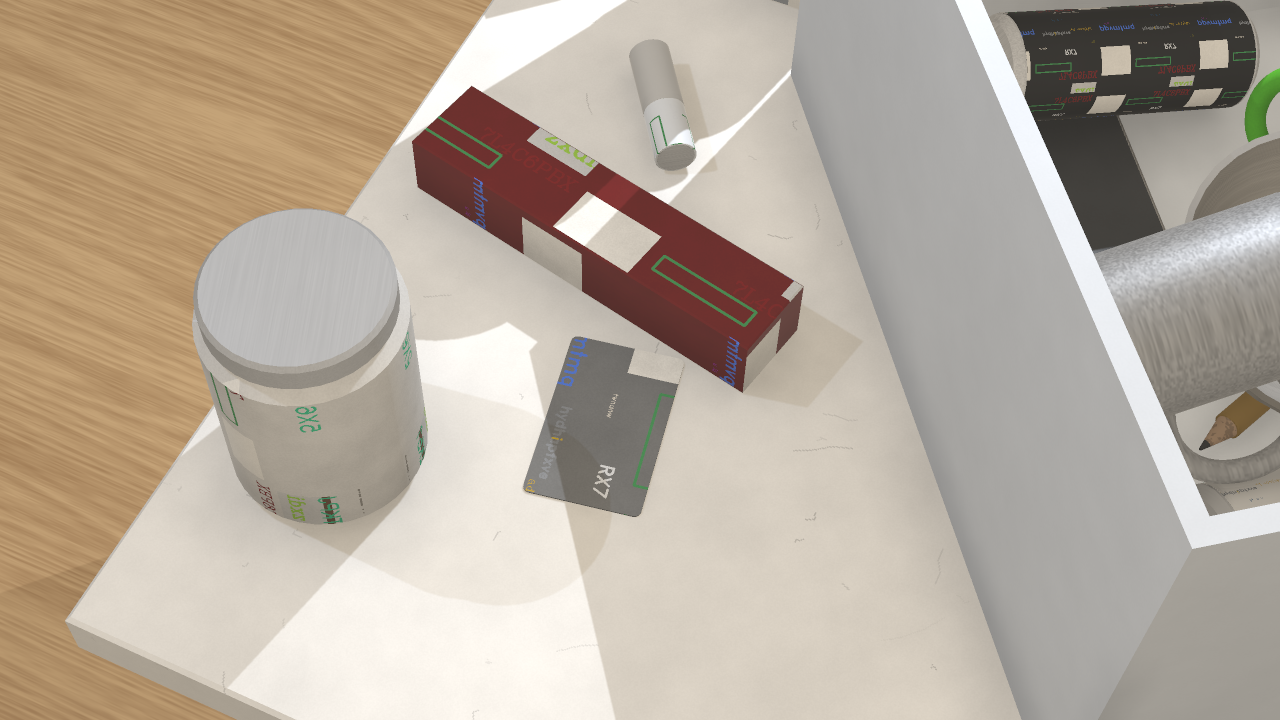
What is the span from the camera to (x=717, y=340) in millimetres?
862

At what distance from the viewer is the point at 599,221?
2.914 ft

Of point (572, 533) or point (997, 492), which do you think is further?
point (572, 533)

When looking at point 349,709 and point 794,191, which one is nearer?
point 349,709

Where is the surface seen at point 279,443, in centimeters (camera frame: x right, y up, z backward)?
(-14.6, -3.4, -77.8)

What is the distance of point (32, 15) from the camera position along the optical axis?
5.966ft

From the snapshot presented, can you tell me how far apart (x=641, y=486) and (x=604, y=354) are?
7.2 centimetres

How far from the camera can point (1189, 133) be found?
968mm

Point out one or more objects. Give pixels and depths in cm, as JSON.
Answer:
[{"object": "battery", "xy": [662, 105], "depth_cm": 94.9}, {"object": "jar", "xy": [311, 364], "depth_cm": 74.0}]

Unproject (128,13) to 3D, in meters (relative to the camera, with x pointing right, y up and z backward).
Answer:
(-0.486, 0.329, -1.822)

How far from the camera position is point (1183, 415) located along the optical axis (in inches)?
34.47

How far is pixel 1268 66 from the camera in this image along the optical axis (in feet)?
3.262

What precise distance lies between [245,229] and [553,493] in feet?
0.594

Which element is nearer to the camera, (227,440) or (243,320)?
(243,320)

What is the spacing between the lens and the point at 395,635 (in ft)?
2.662

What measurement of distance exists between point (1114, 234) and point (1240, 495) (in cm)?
18.9

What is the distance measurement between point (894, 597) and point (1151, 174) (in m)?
0.274

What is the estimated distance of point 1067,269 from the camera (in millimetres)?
654
